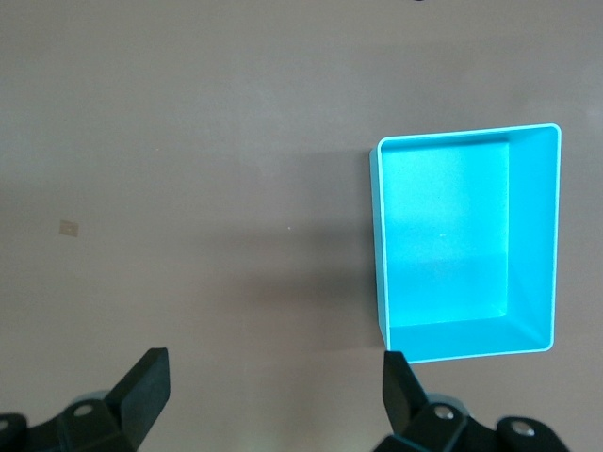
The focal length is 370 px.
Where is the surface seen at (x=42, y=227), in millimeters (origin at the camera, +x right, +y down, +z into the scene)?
(-421, 0, 582)

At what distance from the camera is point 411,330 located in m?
0.602

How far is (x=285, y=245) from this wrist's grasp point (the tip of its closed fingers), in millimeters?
432

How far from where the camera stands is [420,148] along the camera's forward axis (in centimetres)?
57.0

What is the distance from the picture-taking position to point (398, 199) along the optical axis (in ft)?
1.914

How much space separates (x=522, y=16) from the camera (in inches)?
21.44

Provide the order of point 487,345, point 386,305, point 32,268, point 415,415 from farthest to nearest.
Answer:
point 32,268
point 487,345
point 386,305
point 415,415

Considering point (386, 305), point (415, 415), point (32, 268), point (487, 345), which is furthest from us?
point (32, 268)

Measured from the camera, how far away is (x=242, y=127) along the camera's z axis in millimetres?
563

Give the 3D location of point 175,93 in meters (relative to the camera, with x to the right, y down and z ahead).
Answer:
(-0.195, -0.204, 0.553)

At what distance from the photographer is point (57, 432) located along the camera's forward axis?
0.324ft

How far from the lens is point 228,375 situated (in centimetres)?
62.8

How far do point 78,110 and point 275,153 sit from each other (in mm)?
309

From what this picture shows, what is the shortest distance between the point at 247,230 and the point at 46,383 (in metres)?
0.444

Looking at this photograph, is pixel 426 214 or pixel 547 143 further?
pixel 426 214

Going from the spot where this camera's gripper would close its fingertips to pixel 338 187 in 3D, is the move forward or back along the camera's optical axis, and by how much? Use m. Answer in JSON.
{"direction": "forward", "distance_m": 0.417}

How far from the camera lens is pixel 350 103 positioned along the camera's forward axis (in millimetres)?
560

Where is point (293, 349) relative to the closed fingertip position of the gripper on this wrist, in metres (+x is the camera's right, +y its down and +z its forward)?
(-0.007, 0.150, 0.459)

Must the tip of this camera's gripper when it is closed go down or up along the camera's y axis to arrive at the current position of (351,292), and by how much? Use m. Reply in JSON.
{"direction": "down", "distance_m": 0.049}

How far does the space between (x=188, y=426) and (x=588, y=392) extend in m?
0.714

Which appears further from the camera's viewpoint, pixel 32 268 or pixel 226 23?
pixel 32 268

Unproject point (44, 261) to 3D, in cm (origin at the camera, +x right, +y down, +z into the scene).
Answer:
(-42.4, 5.5, 59.1)

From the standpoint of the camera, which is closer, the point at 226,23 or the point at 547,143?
the point at 547,143

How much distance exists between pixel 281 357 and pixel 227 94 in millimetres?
439

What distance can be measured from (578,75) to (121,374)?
0.891 metres

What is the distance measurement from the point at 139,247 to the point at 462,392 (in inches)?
23.91

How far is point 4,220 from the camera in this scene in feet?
1.900
